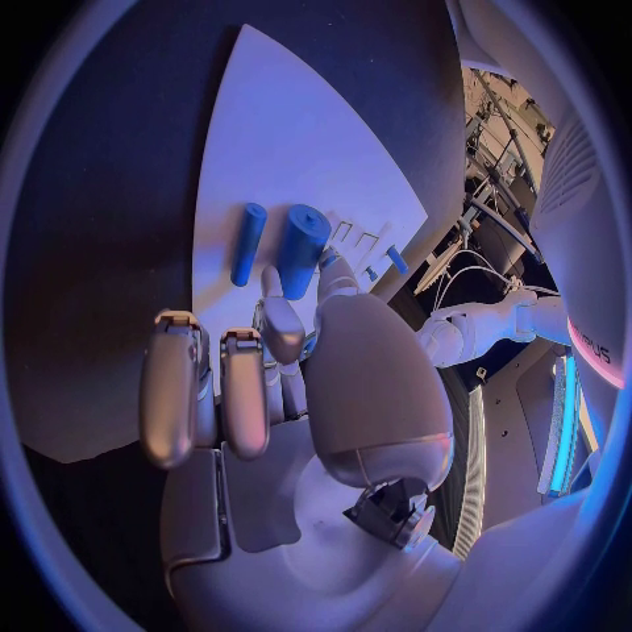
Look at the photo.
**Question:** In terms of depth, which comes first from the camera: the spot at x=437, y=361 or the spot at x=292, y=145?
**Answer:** the spot at x=292, y=145

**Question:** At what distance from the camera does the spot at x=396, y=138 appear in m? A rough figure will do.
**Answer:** 0.12 m

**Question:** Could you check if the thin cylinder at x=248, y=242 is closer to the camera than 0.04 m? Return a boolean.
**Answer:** false

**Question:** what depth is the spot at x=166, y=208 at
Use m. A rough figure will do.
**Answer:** 0.07 m

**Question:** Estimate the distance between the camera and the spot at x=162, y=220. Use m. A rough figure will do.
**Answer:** 0.07 m

